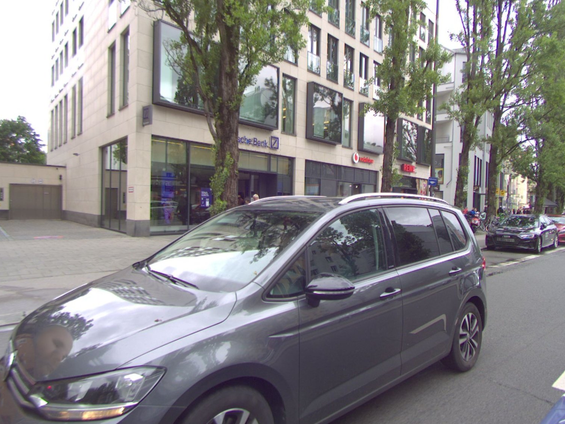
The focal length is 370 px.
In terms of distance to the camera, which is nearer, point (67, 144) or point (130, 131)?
point (130, 131)

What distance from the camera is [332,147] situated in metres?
23.5

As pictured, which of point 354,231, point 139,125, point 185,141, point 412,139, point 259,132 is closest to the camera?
point 354,231

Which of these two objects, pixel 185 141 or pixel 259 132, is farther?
pixel 259 132

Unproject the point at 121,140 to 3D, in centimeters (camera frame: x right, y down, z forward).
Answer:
(-710, -306, 1635)

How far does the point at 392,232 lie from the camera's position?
2909 mm

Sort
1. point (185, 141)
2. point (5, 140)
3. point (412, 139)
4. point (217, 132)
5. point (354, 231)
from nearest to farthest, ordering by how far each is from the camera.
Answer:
point (354, 231) → point (217, 132) → point (185, 141) → point (412, 139) → point (5, 140)

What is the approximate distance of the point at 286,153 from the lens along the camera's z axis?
20479 mm

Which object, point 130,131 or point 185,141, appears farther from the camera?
point 185,141

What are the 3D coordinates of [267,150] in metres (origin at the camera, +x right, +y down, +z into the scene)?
(-0.80, -3.07, 19.42)

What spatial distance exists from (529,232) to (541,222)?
1.23 m

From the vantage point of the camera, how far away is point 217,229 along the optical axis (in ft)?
11.5

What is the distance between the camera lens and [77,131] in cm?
2219

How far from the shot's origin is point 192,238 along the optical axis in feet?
11.1

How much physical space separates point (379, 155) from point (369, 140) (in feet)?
4.55

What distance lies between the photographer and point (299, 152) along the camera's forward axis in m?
21.2

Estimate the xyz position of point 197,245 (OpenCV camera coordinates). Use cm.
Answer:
(-76, 29, 331)

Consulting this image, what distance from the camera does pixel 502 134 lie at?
83.7 ft

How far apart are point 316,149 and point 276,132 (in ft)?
11.8

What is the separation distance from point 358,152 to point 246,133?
33.2ft

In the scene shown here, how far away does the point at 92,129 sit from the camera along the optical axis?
19.3 meters

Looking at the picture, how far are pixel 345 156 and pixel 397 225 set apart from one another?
22.2 meters

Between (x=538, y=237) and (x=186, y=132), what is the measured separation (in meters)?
14.4
